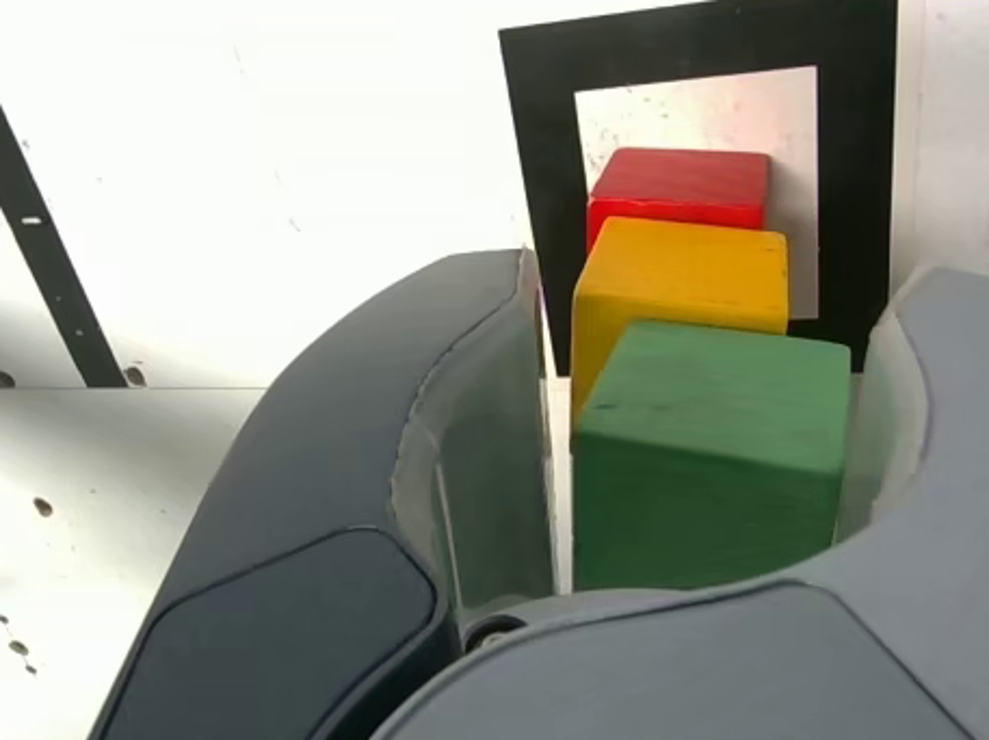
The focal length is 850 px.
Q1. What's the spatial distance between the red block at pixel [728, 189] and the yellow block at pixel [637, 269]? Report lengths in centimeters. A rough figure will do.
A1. 4cm

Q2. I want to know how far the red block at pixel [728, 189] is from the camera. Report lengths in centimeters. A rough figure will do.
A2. 20cm

